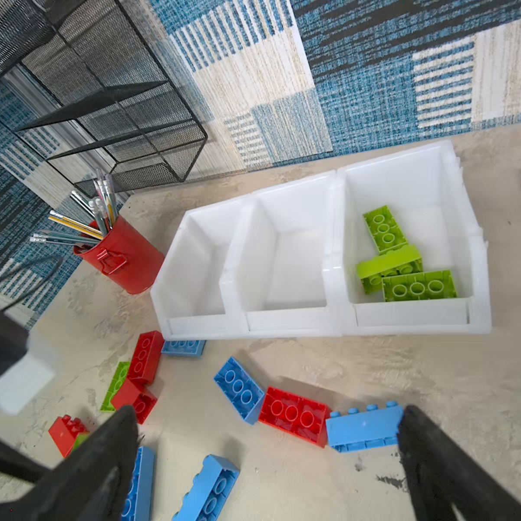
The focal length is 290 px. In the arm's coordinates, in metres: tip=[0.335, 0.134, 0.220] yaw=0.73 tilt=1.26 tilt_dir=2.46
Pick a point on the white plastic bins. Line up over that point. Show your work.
White plastic bins: at (285, 322)
Spot straight below the gripper: (379, 500)
Error right in the image ≈ -0.055 m
Error up in the image ≈ 0.140 m
Image right, in the arm's axes = (cos(yaw), sin(yaw)) = (cos(0.73), sin(0.73)) = (0.745, 0.667)
Image up, in the arm's axes = (-sin(yaw), cos(yaw)) = (-0.667, 0.745)
Move = error right × image right + error up × image up = -0.055 × (0.745, 0.667) + 0.140 × (-0.667, 0.745) = (-0.134, 0.068) m
Target = tip + move = (0.335, 0.134) + (-0.134, 0.068) = (0.201, 0.202) m
Distance to move = √((-0.134)² + 0.068²) = 0.150 m
Lined up before moving (within 0.02 m)? 0.150 ≥ 0.02, so no
